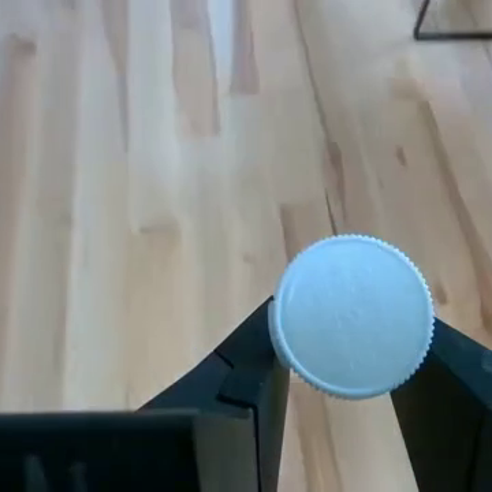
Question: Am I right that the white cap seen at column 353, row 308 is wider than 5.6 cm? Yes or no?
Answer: no

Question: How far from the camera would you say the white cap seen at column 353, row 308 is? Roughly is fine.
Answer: roughly 3 in

